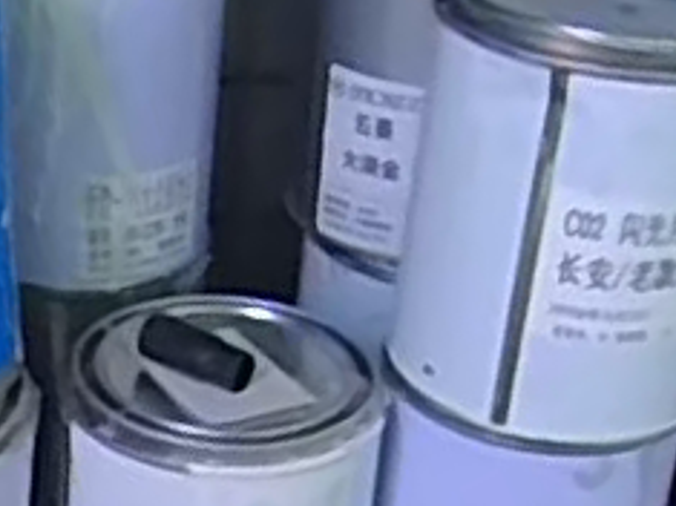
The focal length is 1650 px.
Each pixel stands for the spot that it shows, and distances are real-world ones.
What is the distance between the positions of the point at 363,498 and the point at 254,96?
241mm

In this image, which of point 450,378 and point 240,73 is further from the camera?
point 240,73

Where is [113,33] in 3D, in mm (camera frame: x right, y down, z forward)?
(-75, -73, 547)

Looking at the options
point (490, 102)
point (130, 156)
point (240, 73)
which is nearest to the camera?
point (490, 102)

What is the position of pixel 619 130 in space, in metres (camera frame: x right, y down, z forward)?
(0.082, -0.035, 0.479)

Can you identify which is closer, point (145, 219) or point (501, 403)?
point (501, 403)

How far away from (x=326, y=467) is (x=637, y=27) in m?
0.166

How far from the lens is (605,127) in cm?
47.7

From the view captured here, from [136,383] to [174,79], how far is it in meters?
0.107

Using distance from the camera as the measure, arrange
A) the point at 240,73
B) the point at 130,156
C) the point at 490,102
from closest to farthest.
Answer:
1. the point at 490,102
2. the point at 130,156
3. the point at 240,73

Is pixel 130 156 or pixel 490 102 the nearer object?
pixel 490 102

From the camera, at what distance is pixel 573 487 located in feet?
1.737

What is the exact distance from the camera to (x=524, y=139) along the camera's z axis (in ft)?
1.587

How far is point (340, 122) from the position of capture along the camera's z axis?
0.628 metres

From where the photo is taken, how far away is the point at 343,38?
2.037 ft

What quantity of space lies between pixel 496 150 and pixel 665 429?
116 millimetres

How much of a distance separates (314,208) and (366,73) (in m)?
0.063

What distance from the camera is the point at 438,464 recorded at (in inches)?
21.50

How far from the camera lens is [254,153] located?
29.63 inches

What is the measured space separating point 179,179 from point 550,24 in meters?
0.158

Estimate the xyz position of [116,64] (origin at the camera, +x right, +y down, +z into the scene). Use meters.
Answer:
(-0.074, -0.063, 0.553)

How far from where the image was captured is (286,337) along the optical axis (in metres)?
0.570

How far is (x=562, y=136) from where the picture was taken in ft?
1.569
